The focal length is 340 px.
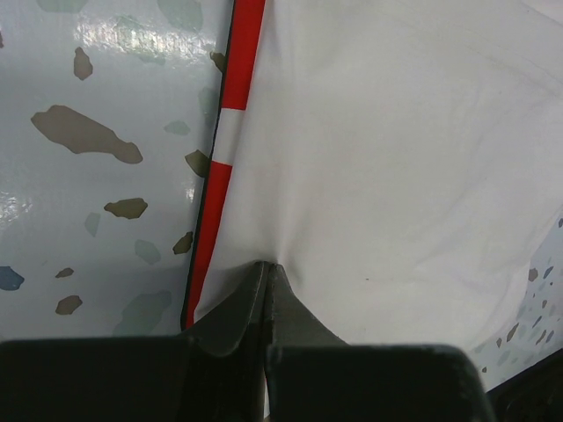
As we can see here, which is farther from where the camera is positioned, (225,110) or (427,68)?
(427,68)

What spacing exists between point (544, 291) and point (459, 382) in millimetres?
377

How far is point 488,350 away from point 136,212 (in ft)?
1.04

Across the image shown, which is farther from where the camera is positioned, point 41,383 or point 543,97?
point 543,97

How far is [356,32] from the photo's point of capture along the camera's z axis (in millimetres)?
135

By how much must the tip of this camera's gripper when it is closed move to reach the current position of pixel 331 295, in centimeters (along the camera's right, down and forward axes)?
(3.0, 1.6, 2.3)

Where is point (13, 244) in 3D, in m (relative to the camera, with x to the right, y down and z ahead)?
(-0.085, 0.010, 0.106)

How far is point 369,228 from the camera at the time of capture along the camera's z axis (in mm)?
169

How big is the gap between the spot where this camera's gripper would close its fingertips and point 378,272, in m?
0.07

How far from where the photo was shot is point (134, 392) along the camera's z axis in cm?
3.0

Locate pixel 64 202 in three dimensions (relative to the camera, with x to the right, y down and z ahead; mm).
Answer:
(-72, -4, 109)

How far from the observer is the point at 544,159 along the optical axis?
21.6cm

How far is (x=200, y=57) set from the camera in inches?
4.59

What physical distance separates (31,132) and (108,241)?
1.61 inches

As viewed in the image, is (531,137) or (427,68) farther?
(531,137)

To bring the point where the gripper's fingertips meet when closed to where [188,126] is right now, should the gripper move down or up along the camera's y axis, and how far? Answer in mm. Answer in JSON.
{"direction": "up", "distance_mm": 56}

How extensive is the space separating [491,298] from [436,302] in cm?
5.8

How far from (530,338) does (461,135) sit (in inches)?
11.09

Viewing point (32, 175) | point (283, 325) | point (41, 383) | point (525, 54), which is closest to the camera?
point (41, 383)

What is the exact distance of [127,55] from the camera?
0.347ft

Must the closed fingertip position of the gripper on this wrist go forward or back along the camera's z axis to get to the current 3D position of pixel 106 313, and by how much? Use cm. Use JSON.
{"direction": "back", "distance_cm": 2.2}

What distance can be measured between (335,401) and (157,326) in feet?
0.41

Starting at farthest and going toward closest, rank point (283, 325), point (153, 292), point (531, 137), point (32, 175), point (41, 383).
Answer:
point (531, 137), point (153, 292), point (32, 175), point (283, 325), point (41, 383)

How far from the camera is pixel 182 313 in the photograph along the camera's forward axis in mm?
141

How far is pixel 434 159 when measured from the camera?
17.4 cm

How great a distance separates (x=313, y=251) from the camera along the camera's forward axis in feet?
0.51

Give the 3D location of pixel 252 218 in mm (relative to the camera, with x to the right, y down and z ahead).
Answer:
(-14, 2, 134)
